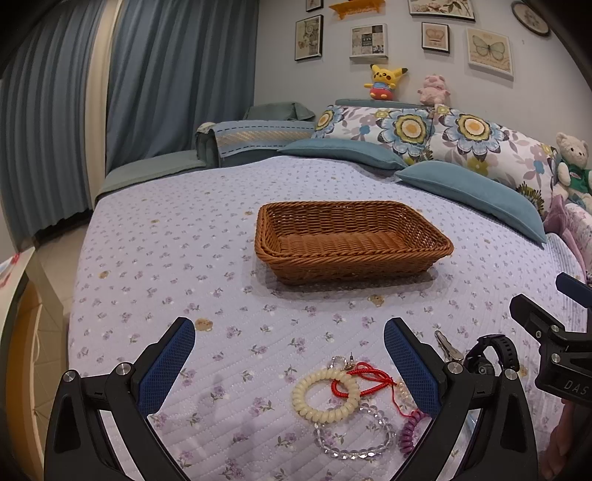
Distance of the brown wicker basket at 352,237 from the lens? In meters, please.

0.403 m.

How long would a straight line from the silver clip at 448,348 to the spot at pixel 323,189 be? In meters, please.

0.625 m.

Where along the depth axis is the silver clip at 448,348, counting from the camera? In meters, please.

0.198 m.

